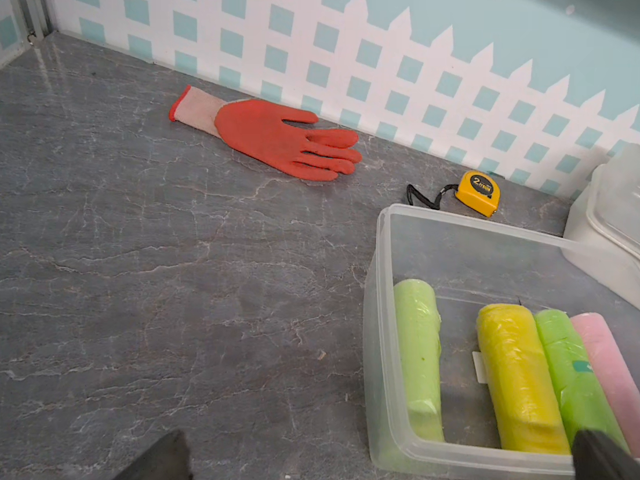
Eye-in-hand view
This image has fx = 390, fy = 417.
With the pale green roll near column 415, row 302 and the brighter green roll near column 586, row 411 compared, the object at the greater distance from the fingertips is the brighter green roll.
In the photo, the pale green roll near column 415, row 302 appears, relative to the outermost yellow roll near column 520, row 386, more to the left.
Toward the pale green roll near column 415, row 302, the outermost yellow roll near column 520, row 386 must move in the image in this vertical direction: up.
